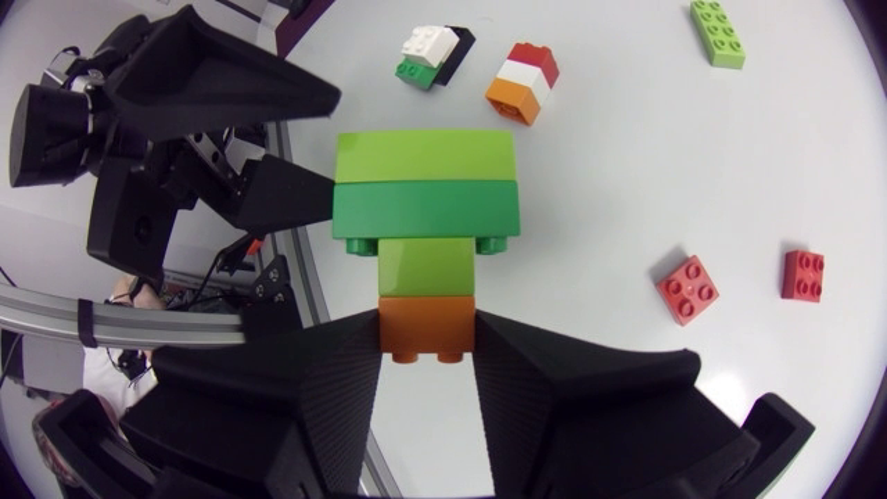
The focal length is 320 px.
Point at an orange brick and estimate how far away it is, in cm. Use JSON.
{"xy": [426, 323], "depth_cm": 9.9}
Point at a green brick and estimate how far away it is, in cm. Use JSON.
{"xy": [402, 154], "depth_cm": 10.4}
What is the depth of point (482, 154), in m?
0.104
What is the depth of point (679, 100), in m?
0.163
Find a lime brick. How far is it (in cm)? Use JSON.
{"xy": [426, 265], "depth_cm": 10.1}
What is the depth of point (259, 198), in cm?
16.5
